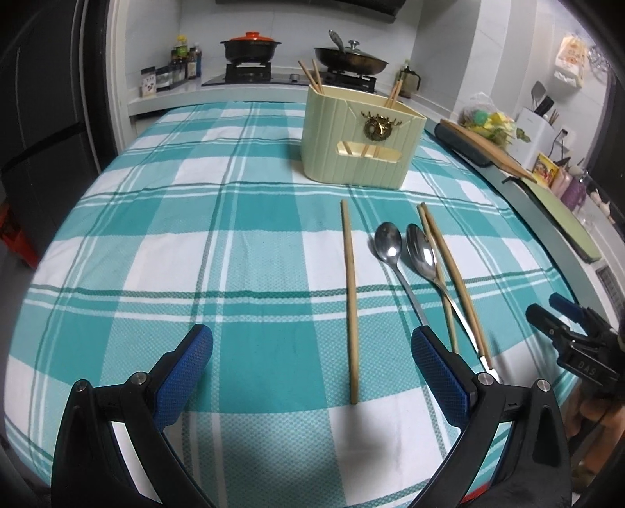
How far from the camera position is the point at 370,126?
26.6cm

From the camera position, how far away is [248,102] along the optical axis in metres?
0.615

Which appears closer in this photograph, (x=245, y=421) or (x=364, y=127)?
(x=245, y=421)

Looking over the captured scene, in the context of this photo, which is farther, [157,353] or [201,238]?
[201,238]

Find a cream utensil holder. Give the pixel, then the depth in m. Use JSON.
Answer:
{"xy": [361, 141], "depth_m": 0.284}

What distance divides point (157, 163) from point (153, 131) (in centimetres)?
23.2

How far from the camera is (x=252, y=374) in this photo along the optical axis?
15.0 centimetres

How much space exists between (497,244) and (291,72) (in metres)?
1.208

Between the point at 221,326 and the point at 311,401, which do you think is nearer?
the point at 311,401

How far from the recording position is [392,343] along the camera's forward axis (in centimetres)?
17.9

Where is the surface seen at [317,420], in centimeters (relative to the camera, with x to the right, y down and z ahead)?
(0.5, 10.6, 13.3)

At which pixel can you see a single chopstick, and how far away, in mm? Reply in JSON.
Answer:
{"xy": [349, 297], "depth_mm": 203}

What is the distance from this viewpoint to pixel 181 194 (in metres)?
0.273

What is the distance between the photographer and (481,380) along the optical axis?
0.061 m

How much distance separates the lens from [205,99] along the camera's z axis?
0.576 meters

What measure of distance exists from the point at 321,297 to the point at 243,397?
0.104 metres

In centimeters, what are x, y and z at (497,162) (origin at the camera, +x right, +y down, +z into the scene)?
(46.0, -23.7, 42.5)

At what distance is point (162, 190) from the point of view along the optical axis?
27.6 centimetres

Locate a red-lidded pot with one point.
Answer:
(250,45)

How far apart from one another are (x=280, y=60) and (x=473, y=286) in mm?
1308
